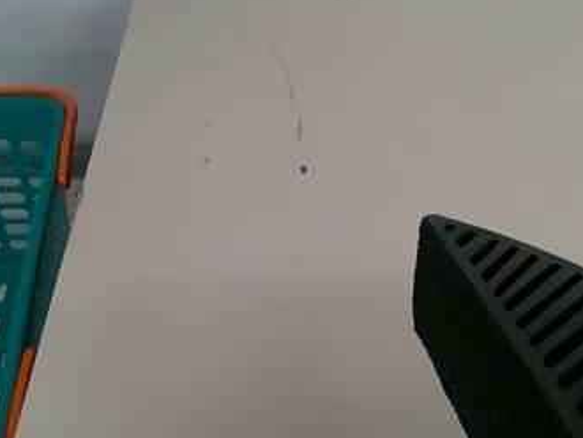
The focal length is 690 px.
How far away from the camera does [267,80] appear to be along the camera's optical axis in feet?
1.530

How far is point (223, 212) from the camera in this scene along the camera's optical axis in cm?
38.5

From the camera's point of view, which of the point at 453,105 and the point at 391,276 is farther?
the point at 453,105

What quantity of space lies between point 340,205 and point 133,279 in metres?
0.123

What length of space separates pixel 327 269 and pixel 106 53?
0.405 m

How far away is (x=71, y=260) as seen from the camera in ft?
1.165

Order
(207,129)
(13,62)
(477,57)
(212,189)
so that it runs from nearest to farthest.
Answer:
(212,189) → (207,129) → (477,57) → (13,62)

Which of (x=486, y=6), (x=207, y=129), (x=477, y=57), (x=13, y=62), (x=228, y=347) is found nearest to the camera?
(x=228, y=347)

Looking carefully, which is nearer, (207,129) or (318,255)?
(318,255)

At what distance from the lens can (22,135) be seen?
1.742 ft

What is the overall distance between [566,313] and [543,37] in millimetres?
467

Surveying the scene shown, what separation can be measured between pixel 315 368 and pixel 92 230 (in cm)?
14.4

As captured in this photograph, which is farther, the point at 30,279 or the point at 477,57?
the point at 477,57

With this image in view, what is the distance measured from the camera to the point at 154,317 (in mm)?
336

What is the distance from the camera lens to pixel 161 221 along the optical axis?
377mm

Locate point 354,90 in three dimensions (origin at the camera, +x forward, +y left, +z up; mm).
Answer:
(463, -41, 85)

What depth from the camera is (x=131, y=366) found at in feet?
1.039

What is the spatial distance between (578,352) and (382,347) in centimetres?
24.7

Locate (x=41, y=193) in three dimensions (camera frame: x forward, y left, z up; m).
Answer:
(0.420, 0.157, 0.016)

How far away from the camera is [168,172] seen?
40.3cm

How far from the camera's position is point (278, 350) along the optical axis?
0.328 m

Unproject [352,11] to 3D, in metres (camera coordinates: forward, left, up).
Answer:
(0.530, -0.045, 0.157)

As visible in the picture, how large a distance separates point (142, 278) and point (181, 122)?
4.86 inches
